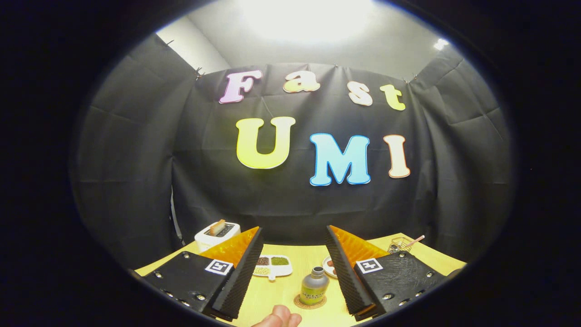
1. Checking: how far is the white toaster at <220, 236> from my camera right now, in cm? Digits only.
40.7
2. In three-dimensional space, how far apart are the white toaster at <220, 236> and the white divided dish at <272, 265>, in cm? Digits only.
23.4
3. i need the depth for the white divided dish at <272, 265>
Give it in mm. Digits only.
447
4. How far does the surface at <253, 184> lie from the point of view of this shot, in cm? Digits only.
72.0
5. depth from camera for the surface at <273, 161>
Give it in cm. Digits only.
72.6
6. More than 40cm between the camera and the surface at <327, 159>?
Yep
